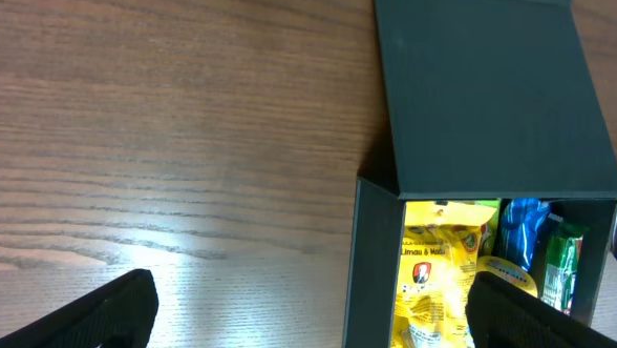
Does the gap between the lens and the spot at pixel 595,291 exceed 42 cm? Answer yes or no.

No.

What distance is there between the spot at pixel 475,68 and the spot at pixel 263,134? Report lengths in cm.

Approximately 17.8 cm.

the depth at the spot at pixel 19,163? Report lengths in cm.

Approximately 24.7 cm.

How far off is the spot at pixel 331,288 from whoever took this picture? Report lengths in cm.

Approximately 32.3 cm.

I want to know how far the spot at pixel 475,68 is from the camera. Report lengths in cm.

Approximately 26.9 cm.

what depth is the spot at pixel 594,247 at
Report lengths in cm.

Approximately 29.2 cm.

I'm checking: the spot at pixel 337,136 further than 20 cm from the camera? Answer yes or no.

Yes.

